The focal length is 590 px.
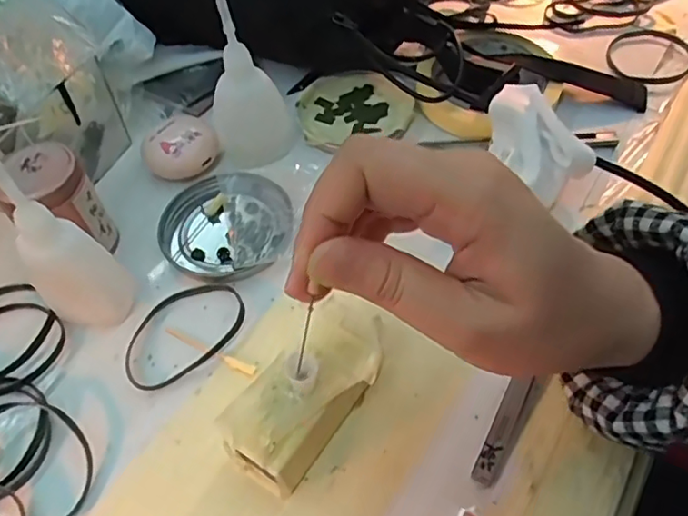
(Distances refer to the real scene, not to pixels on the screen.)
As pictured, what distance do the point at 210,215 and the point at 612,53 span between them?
31.8cm

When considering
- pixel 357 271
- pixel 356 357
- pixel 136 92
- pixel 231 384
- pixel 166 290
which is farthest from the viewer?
pixel 136 92

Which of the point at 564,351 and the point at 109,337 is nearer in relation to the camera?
the point at 564,351

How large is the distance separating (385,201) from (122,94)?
33.1 cm

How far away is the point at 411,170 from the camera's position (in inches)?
7.03

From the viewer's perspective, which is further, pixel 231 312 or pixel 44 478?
pixel 231 312

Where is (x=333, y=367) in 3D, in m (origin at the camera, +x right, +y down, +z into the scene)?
(-0.005, 0.050, 0.267)

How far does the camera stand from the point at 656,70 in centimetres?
42.8

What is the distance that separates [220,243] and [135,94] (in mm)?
159

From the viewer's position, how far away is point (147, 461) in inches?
10.99

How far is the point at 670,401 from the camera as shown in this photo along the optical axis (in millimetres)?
218

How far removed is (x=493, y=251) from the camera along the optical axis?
180 millimetres

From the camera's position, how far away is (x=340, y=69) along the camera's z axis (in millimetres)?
428

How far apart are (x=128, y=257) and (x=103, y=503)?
14.6cm

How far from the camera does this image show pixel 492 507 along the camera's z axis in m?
0.26

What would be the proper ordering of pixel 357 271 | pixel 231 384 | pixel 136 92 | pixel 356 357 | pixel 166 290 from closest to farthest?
pixel 357 271 → pixel 356 357 → pixel 231 384 → pixel 166 290 → pixel 136 92

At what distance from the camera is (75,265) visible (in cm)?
29.7

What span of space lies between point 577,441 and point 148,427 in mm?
203

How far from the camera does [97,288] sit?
0.31 metres

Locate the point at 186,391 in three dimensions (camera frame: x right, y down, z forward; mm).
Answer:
(-80, 68, 300)

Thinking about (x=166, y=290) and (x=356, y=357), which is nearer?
(x=356, y=357)

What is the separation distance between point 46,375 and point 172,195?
0.13 meters

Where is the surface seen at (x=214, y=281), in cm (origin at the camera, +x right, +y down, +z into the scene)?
(-7.3, 1.3, 33.6)
